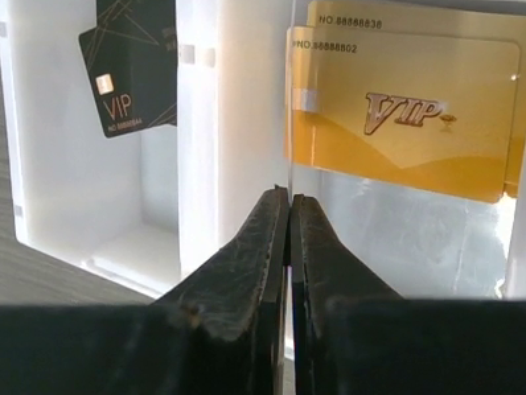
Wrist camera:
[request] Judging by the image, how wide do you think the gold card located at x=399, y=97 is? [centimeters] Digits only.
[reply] 5.3
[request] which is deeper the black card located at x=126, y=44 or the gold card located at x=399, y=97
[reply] black card
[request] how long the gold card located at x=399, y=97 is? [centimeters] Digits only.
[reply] 8.3
